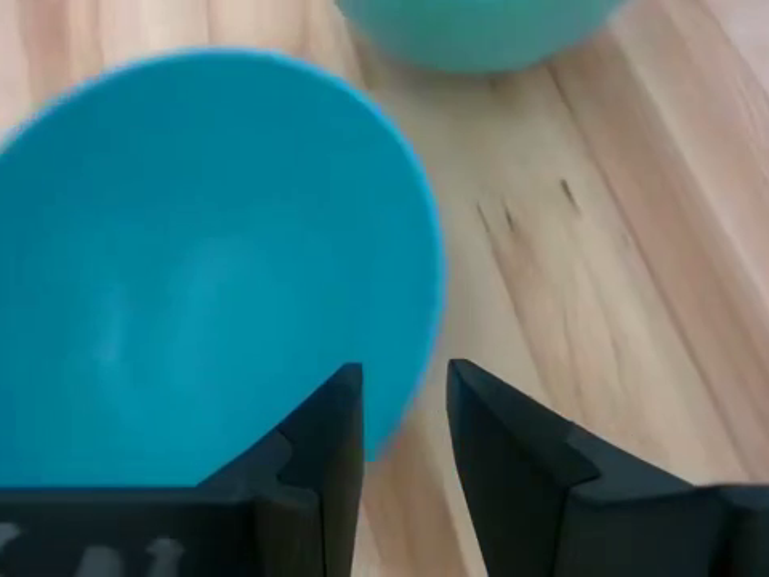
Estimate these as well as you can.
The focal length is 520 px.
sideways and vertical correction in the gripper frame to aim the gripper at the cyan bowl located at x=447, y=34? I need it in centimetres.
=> 2.2 right, then 7.9 up
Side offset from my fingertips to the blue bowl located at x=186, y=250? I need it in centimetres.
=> 7.5 left
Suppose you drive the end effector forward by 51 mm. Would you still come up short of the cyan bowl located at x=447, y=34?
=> yes
